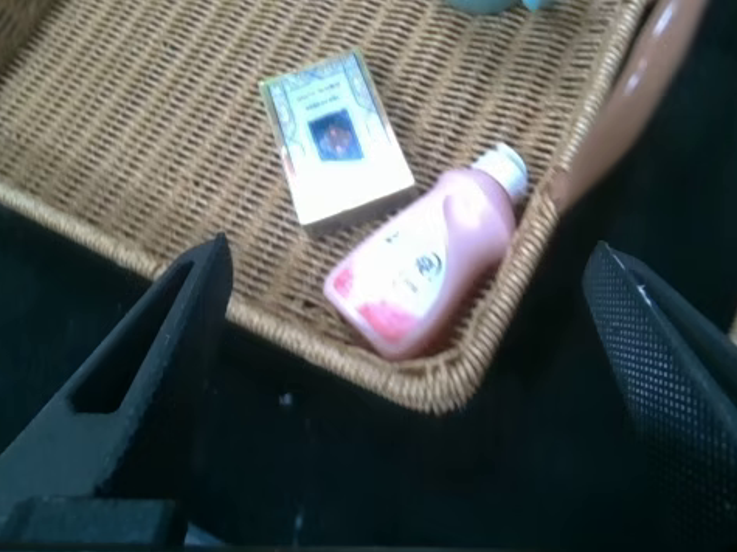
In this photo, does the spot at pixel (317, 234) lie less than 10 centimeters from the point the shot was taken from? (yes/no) no
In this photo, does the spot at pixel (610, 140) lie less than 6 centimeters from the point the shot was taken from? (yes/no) no
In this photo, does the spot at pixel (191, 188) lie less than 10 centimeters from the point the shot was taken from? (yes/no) no
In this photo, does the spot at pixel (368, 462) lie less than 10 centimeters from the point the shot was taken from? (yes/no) no
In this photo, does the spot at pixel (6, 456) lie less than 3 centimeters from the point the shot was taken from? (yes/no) no
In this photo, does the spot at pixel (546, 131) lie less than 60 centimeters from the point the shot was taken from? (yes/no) yes
